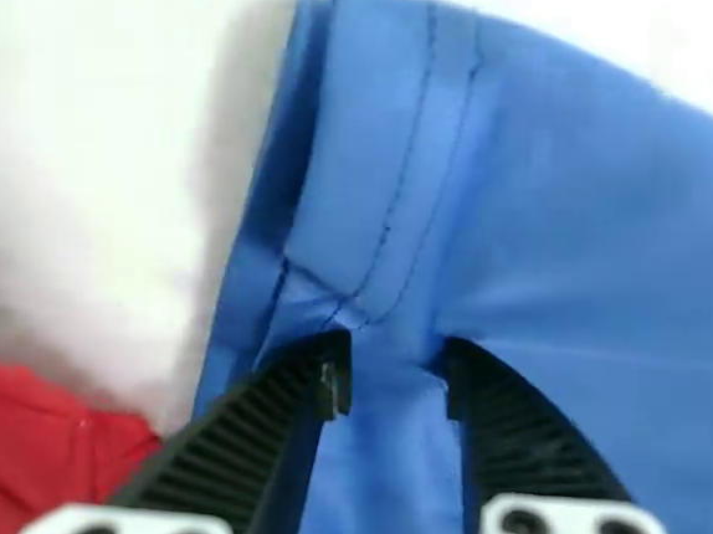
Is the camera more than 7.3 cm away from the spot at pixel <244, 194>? Yes.
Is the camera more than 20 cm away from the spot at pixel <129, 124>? No.
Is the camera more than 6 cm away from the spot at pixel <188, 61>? Yes.
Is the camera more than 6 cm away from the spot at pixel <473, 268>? Yes.
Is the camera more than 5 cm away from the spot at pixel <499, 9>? Yes.
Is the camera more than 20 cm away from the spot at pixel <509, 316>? No.
